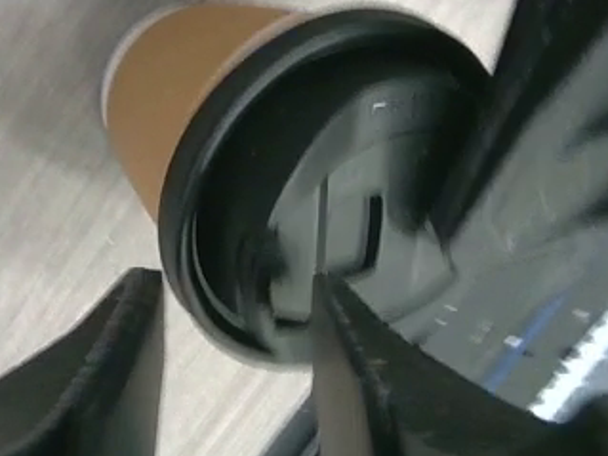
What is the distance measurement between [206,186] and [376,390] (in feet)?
0.241

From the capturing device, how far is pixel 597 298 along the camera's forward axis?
412mm

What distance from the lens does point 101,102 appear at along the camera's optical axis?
0.231 meters

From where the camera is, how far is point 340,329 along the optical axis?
0.364ft

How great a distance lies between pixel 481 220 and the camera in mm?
154

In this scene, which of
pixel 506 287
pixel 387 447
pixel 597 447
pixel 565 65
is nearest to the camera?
pixel 597 447

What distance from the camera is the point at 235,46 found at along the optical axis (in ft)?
0.512

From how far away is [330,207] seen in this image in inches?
5.99

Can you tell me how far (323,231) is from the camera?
0.154 m

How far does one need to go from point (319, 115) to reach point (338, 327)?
47mm

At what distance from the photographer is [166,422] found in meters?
0.305

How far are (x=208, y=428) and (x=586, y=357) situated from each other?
0.748 feet

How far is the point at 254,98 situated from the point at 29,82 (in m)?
0.108

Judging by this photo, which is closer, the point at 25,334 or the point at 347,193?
the point at 347,193

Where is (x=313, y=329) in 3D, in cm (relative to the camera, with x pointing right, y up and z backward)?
(0.2, -1.9, -14.0)

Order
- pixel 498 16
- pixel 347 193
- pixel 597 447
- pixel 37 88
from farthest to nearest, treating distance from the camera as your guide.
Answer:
pixel 498 16 > pixel 37 88 > pixel 347 193 > pixel 597 447

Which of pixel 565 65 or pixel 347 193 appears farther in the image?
pixel 347 193

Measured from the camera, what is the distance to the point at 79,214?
247 mm

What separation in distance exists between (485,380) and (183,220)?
284mm

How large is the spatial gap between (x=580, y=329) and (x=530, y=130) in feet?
1.003

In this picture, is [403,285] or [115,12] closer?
[403,285]

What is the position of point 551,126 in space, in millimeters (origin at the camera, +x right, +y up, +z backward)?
(45, 19, -139)

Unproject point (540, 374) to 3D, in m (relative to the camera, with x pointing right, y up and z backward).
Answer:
(0.127, -0.079, -0.416)
